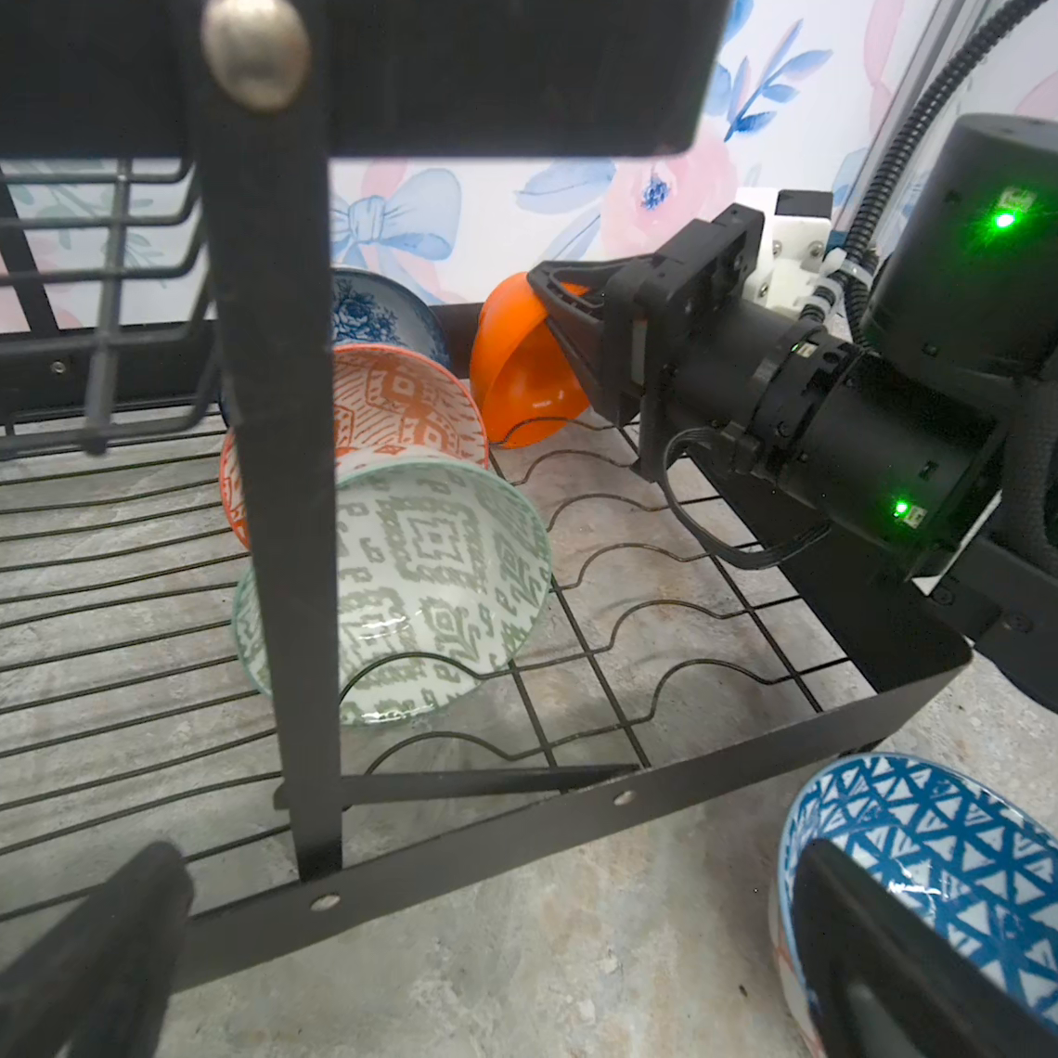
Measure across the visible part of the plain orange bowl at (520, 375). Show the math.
True size ≈ 9.0 cm
Opposite edges: (485, 304), (546, 438)
Size in the image = √((546 - 485)² + (438 - 304)²) = 147 px
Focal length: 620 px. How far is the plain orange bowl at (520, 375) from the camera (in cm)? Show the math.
Distance from the camera = focal length · true size / size in the image = 620 · 9.0 / 147 = 38.0 cm
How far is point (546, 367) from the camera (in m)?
0.377
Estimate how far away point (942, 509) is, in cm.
20.4
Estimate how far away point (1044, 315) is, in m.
0.165
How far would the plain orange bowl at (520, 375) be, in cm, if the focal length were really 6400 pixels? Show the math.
Distance from the camera = focal length · true size / size in the image = 6400 · 9.0 / 147 = 391.8 cm
